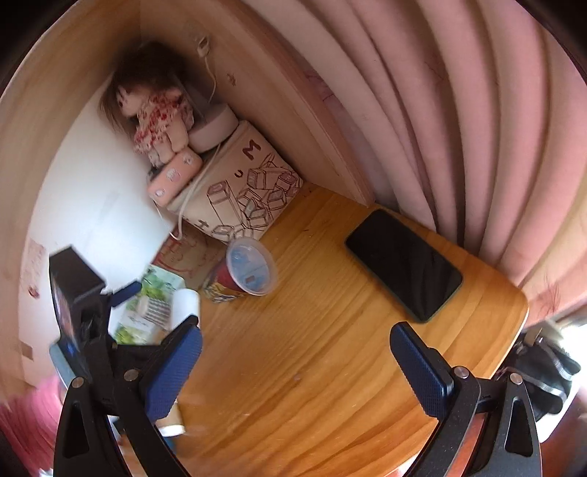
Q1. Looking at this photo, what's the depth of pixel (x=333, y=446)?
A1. About 18.8 centimetres

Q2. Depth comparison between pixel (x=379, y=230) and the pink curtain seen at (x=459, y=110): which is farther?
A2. Pixel (x=379, y=230)

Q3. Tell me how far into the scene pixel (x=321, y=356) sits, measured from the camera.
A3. About 25.1 centimetres

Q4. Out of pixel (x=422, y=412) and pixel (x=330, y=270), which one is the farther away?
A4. Pixel (x=330, y=270)

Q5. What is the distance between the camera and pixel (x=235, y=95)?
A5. About 24.8 centimetres

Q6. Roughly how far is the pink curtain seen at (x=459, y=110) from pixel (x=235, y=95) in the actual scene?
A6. About 27.7 centimetres

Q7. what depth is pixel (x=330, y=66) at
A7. About 10.8 centimetres

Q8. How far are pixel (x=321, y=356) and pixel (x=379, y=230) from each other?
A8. About 16.8 centimetres

